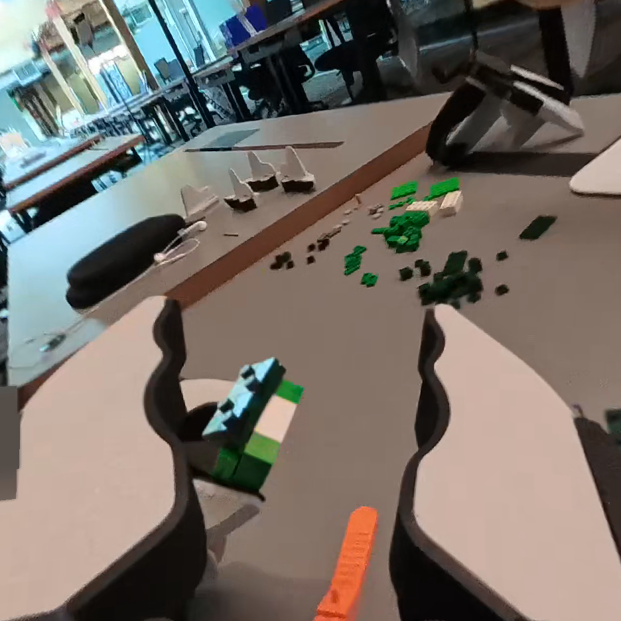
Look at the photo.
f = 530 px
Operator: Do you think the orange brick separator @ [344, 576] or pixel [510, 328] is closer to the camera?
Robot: the orange brick separator @ [344, 576]
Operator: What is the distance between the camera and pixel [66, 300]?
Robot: 30.0 inches
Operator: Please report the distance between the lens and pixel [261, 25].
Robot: 153.4 inches
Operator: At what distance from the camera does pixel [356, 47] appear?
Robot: 131.5 inches
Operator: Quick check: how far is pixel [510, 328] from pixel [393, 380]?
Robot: 3.5 inches
